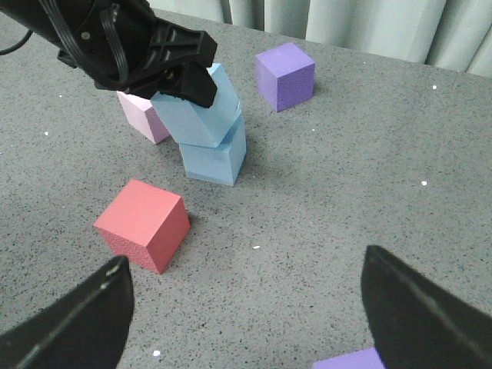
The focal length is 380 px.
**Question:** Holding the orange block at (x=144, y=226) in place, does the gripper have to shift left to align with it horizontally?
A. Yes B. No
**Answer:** A

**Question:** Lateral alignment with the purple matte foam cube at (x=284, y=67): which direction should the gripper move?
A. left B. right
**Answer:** B

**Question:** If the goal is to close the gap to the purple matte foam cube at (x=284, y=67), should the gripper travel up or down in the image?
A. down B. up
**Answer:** B

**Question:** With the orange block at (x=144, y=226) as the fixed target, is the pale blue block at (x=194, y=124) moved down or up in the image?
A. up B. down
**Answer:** B

